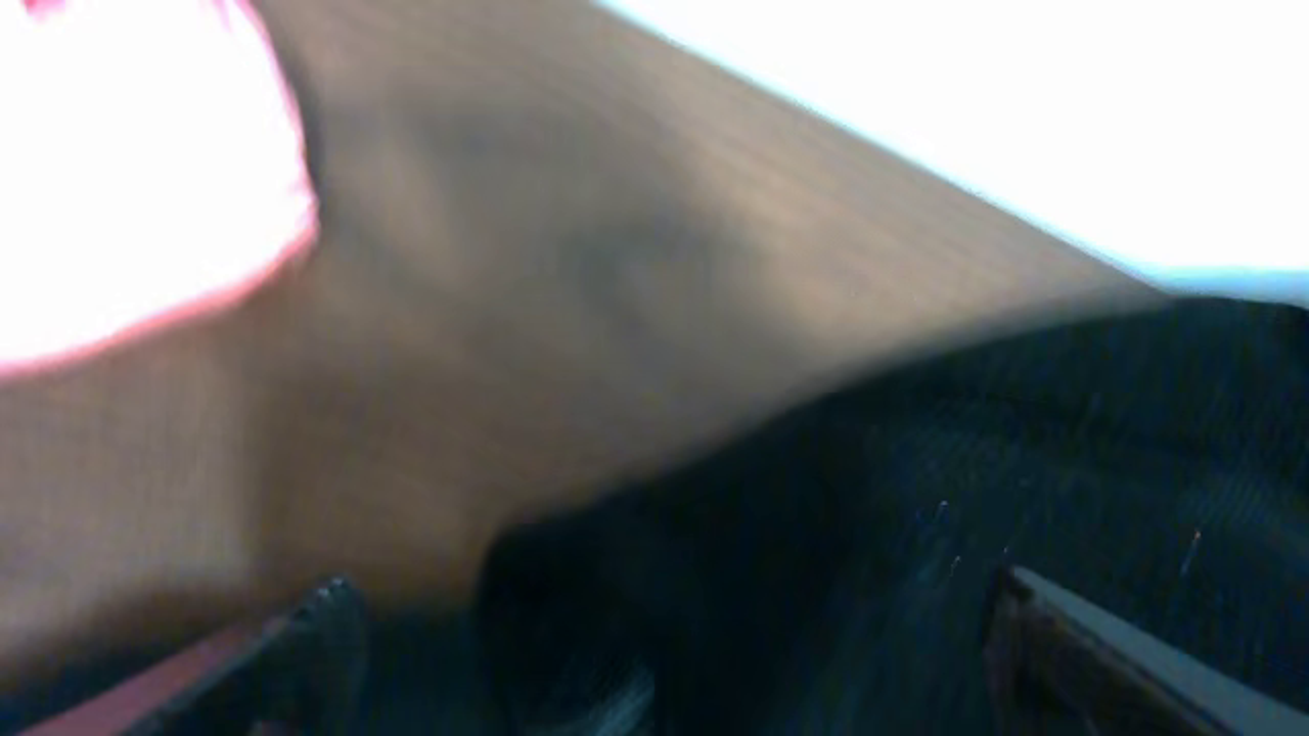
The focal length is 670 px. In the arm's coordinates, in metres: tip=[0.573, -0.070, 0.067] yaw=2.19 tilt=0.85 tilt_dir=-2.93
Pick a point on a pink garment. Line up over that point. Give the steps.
Pink garment: pixel (160, 203)
Going straight down, the gripper lands at: (530, 591)
Offset right in the image ~ -0.089 m
Offset up in the image ~ 0.079 m
Image right, in the arm's axes = (cos(yaw), sin(yaw)) = (cos(2.19), sin(2.19)) = (-0.580, 0.814)
Image up, in the arm's axes = (-sin(yaw), cos(yaw)) = (-0.814, -0.580)
Move = offset right * image right + offset up * image up = -0.089 * (-0.580, 0.814) + 0.079 * (-0.814, -0.580) = (-0.013, -0.118) m
Goal = tip + move = (0.573, -0.070) + (-0.013, -0.118) = (0.560, -0.188) m
Length of the move = sqrt((-0.013)**2 + (-0.118)**2) = 0.119 m
Lined up before moving (within 0.02 m)? 0.119 >= 0.02, so no
